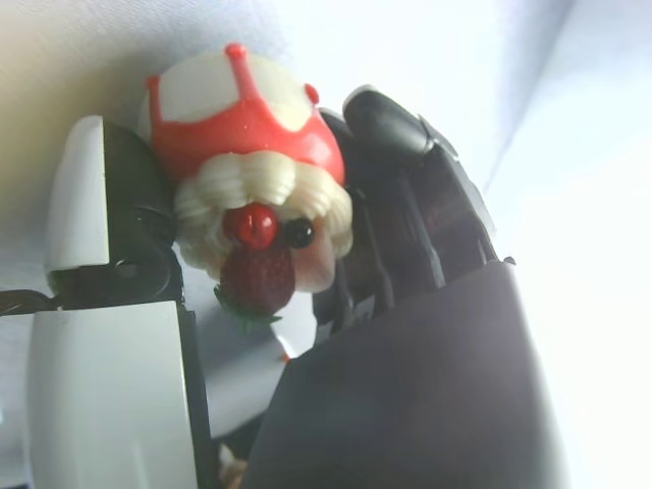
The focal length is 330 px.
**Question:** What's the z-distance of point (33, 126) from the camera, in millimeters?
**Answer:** Approximately 101 millimeters.

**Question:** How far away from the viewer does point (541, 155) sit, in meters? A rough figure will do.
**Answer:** That's 0.29 meters.

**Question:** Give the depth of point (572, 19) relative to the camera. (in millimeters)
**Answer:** I'd say 206 millimeters.

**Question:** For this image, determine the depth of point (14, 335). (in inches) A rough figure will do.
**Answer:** Looks like 6 inches.

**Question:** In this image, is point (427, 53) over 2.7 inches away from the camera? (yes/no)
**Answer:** yes

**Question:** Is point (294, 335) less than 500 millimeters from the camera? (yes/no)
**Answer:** yes

